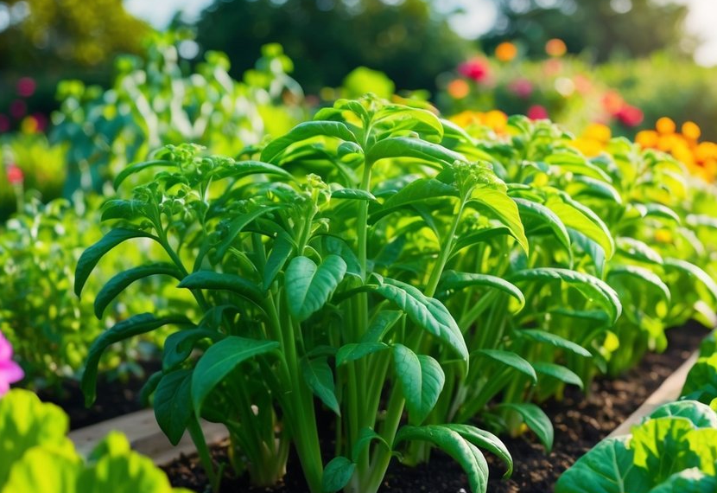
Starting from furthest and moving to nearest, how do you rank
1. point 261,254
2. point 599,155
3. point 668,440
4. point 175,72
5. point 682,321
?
point 175,72 > point 682,321 > point 599,155 > point 261,254 > point 668,440

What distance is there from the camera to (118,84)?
3956 millimetres

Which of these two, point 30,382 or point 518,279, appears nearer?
point 518,279

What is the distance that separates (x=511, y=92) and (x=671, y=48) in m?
29.9

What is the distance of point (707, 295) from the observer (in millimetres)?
2821

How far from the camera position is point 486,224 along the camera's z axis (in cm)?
208

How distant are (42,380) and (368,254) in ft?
4.73

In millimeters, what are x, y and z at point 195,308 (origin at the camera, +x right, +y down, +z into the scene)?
(-481, 183, 2513)

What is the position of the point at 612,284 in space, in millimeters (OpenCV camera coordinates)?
(784, 116, 2545)

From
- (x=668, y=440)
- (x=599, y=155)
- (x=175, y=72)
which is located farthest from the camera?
(x=175, y=72)

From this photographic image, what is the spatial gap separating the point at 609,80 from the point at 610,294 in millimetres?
13189

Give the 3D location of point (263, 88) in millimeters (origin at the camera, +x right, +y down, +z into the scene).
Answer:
(-591, -988, 5272)

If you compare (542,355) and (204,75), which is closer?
(542,355)

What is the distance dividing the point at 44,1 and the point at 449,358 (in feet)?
64.8

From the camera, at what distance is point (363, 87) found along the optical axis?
19.2 feet

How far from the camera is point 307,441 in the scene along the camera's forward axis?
6.02ft

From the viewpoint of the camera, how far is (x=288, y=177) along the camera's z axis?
66.7 inches

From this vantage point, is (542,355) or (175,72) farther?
(175,72)

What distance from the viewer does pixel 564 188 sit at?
8.12 feet

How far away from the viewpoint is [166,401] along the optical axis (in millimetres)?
1746

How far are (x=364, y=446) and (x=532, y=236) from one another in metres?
0.72

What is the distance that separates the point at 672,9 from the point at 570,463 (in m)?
39.8

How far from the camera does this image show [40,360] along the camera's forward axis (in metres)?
2.87
